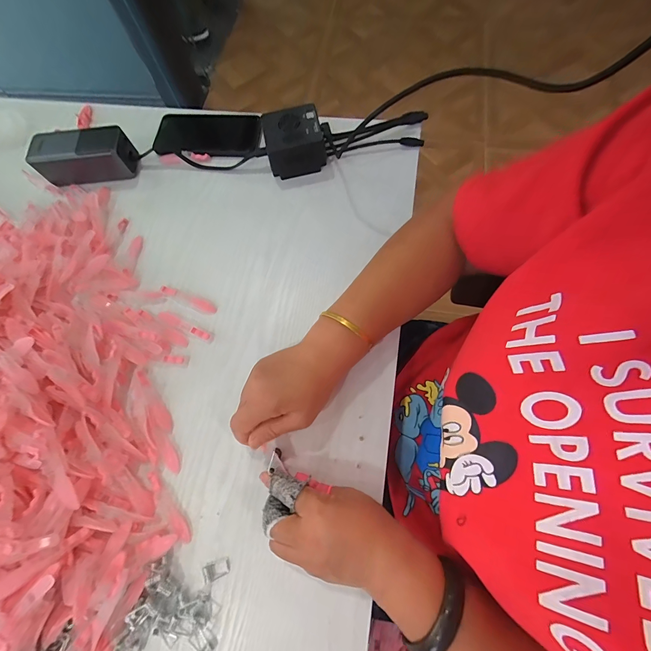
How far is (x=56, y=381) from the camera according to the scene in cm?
34.1

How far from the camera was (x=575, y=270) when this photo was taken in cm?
21.6

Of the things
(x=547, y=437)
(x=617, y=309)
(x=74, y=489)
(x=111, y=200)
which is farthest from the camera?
(x=111, y=200)

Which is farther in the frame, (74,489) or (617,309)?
(74,489)

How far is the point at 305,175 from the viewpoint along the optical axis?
0.46m

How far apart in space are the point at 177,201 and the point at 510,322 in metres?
0.44

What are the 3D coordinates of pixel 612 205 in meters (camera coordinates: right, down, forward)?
(0.172, -0.072, 0.195)

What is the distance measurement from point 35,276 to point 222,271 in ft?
0.73

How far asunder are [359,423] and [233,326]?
7.39 inches

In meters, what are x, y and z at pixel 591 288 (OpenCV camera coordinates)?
(0.166, -0.023, 0.203)

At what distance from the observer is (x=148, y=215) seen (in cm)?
45.5

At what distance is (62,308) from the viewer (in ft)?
1.31

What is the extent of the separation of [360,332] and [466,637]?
24.6 cm

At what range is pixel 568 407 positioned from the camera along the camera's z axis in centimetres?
22.1

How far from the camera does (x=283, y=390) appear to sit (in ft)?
0.98

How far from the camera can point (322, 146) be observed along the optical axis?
41.9 centimetres

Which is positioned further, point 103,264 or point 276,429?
point 103,264

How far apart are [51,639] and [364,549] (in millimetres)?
300

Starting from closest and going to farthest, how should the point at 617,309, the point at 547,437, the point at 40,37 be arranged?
the point at 617,309 < the point at 547,437 < the point at 40,37

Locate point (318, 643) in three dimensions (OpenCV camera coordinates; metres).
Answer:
(-0.006, 0.280, 0.287)

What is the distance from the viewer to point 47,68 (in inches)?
61.51

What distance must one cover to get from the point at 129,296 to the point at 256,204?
204 mm

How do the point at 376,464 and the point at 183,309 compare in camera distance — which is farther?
the point at 183,309
